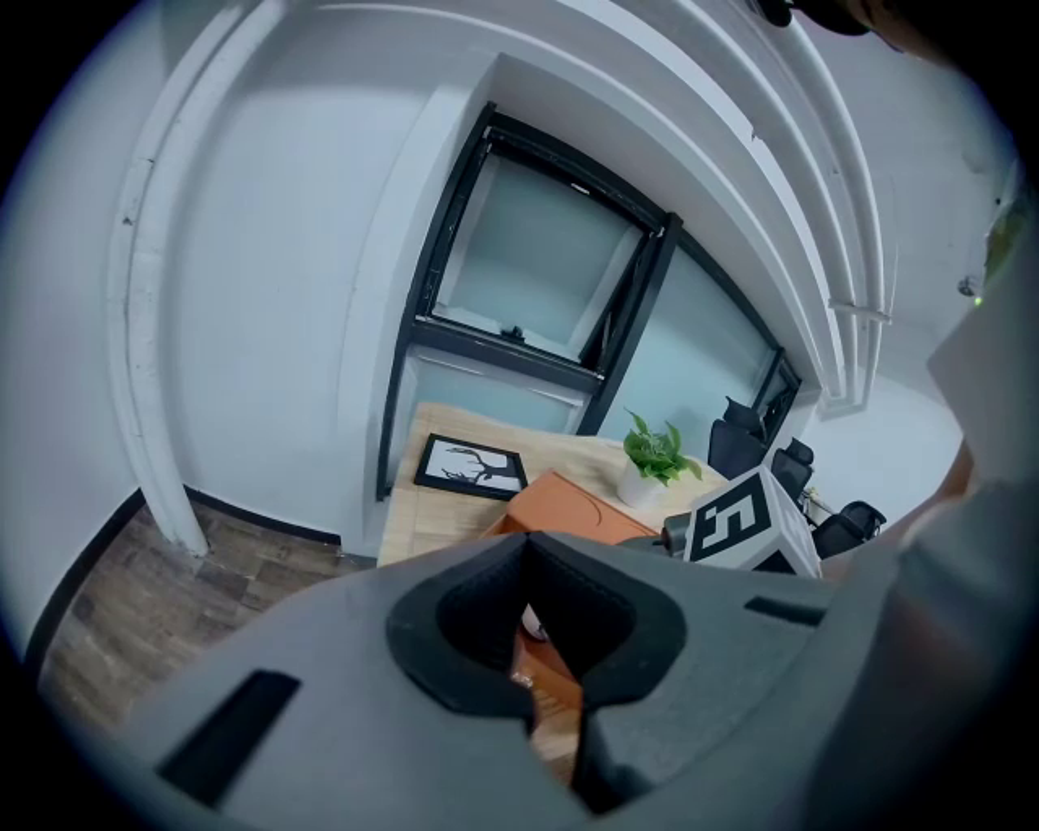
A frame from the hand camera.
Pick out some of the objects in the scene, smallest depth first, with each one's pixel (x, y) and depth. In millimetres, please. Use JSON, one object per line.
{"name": "black picture frame", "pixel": [421, 476], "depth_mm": 367}
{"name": "potted green plant", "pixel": [655, 460], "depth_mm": 478}
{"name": "black framed window", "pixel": [541, 271], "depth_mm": 1005}
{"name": "black office chair", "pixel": [732, 452], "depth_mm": 1192}
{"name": "black office chair", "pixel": [737, 414], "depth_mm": 1224}
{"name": "black framed window", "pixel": [702, 344], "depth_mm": 1280}

